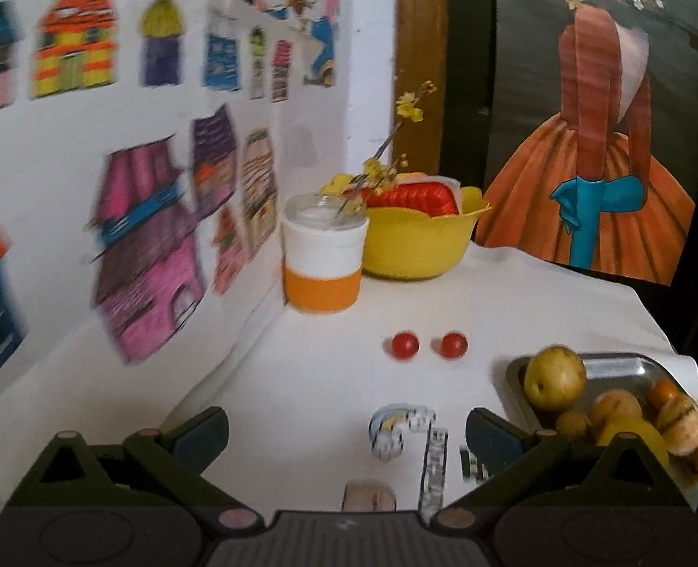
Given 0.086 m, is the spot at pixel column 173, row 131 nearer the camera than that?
no
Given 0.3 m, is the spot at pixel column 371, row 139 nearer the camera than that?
no
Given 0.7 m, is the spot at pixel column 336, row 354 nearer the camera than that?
yes
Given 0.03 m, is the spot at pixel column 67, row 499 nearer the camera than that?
no
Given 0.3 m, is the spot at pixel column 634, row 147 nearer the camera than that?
no
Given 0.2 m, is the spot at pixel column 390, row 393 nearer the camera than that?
no
